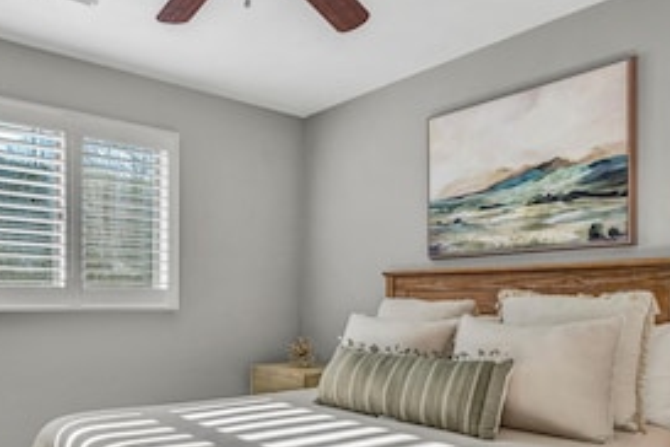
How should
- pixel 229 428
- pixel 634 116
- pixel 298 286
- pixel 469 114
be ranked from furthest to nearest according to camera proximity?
pixel 298 286, pixel 469 114, pixel 634 116, pixel 229 428

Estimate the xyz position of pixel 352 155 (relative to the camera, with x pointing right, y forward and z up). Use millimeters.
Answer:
(87, 4463, 440)

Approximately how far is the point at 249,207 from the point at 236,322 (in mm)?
841

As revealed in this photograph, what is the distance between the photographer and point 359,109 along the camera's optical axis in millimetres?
4448

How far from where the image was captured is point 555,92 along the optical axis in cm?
332

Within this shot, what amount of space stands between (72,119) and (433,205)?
220cm

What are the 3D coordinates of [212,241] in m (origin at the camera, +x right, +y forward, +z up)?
(-0.88, 4.18, -0.15)

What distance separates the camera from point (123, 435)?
1.99 m

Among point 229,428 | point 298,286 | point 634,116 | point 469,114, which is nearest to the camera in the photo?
point 229,428

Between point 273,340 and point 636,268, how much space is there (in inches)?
98.4

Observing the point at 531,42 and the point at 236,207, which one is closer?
the point at 531,42

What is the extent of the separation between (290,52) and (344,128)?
0.97 metres

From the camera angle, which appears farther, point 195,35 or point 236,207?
point 236,207

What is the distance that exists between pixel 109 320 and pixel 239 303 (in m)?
0.98

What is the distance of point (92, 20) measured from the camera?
3206mm

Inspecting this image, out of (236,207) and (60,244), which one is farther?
(236,207)

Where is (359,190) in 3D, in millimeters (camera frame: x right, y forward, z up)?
(139, 4372, 196)

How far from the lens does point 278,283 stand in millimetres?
4543

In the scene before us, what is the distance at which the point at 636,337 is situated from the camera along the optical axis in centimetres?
246

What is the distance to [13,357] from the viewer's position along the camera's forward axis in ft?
10.4

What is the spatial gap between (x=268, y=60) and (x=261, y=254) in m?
1.38

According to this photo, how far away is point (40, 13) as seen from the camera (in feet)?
10.2

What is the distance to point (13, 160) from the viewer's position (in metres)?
3.26
